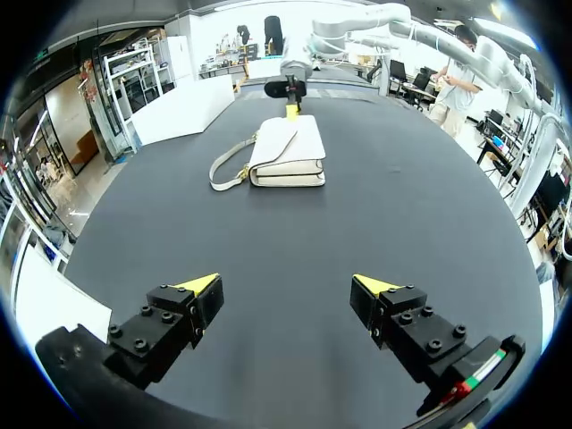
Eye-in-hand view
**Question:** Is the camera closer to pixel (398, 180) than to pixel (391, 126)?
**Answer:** Yes

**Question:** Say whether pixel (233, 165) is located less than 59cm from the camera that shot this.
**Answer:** Yes

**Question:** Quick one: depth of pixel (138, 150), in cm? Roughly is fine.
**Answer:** 56

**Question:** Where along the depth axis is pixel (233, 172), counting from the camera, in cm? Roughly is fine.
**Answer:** 40

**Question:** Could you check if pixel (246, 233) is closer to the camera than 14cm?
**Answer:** No

